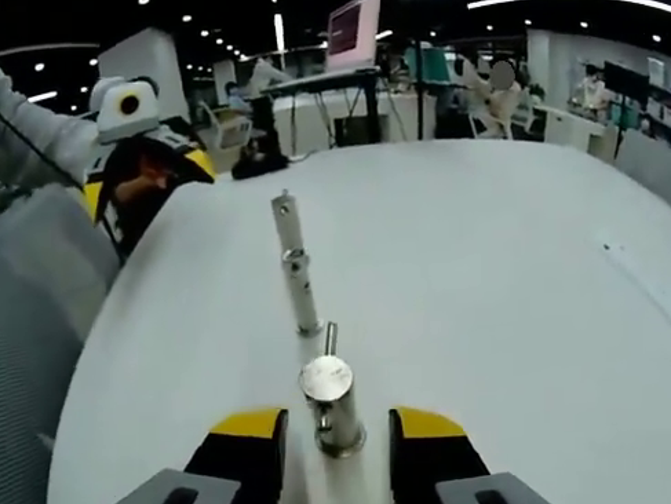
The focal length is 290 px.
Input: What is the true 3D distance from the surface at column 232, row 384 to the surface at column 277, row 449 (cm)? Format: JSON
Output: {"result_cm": 10}
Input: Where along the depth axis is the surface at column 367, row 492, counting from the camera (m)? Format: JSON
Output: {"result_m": 0.10}
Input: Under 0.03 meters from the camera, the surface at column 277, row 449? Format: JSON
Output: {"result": false}
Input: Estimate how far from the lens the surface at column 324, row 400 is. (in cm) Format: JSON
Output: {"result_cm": 9}
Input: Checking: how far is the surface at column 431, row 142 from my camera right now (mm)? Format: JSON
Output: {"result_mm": 617}
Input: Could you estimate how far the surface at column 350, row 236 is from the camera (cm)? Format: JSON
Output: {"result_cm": 29}
